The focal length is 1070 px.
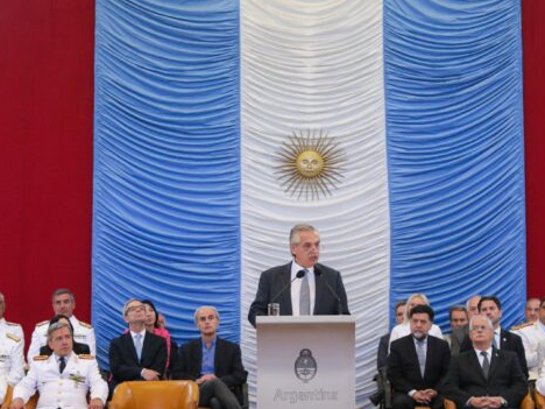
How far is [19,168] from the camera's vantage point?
373 inches

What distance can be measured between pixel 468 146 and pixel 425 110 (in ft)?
1.61

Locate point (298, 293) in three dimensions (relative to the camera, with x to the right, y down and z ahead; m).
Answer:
(0.14, 0.46, 5.58)

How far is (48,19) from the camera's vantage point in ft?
31.5

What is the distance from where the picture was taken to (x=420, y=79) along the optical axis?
9400 millimetres

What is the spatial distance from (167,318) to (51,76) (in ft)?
7.84

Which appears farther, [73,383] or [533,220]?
[533,220]

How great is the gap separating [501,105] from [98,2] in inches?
143

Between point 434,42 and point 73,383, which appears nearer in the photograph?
point 73,383

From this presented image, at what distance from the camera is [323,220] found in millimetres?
9200

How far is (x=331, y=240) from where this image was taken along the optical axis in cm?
916

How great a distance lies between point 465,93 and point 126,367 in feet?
12.8

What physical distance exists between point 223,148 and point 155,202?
0.74 m

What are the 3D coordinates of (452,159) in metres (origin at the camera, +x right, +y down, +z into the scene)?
(1.57, -0.40, 9.31)

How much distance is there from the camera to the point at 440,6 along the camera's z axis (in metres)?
9.46

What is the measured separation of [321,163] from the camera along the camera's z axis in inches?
364

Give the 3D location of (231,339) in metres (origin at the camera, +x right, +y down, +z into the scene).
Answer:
(-0.35, 1.14, 9.02)

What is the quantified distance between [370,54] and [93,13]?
98.2 inches

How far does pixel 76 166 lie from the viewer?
9.48 meters

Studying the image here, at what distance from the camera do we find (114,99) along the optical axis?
368 inches

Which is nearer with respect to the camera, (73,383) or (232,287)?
(73,383)
